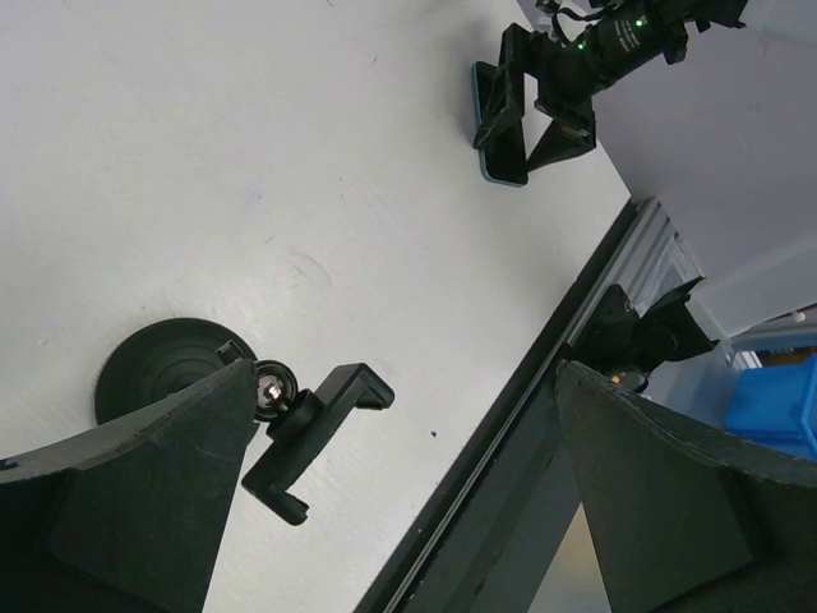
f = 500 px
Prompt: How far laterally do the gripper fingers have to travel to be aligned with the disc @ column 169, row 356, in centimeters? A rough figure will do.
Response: Around 17 cm left.

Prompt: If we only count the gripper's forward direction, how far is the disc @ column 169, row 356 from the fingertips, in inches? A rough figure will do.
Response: 5 in more.

